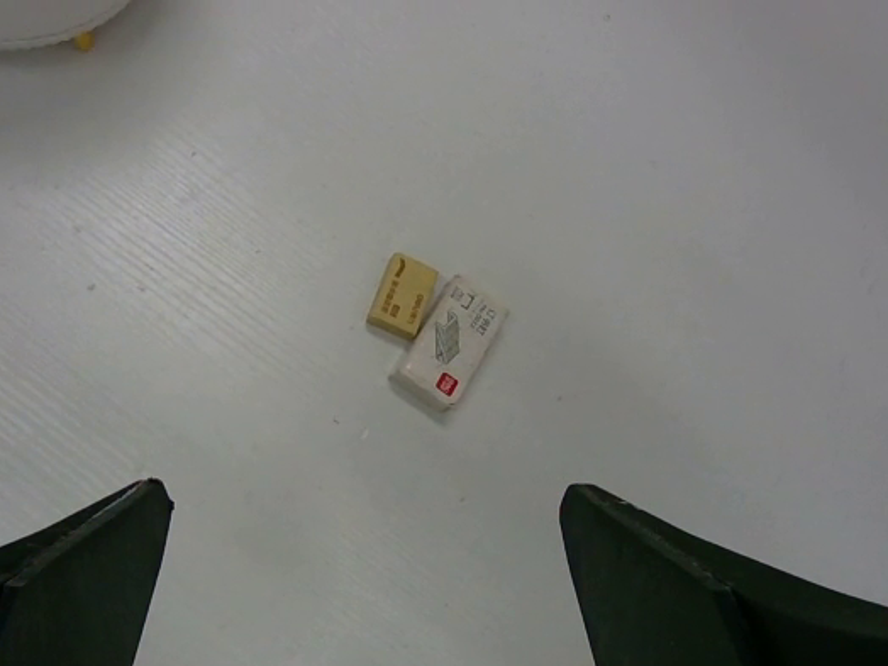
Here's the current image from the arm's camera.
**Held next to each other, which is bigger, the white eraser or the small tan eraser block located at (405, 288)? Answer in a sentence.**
Going by longest dimension, the larger of the white eraser and the small tan eraser block located at (405, 288) is the white eraser.

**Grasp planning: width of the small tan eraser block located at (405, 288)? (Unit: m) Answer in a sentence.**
For the small tan eraser block located at (405, 288), the width is 0.023 m.

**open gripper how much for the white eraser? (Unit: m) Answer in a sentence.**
The real-world width of the white eraser is close to 0.030 m.

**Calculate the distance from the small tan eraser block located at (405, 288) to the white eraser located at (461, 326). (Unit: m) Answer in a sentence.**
From the small tan eraser block located at (405, 288) to the white eraser located at (461, 326) it is 0.029 m.

